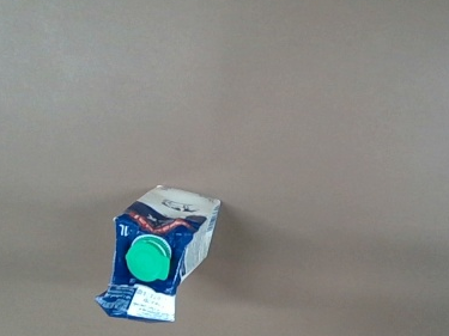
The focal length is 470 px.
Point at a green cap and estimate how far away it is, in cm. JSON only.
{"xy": [147, 257], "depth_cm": 34.4}
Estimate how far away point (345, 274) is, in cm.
55.1
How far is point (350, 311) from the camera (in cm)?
55.8
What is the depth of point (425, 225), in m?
0.543
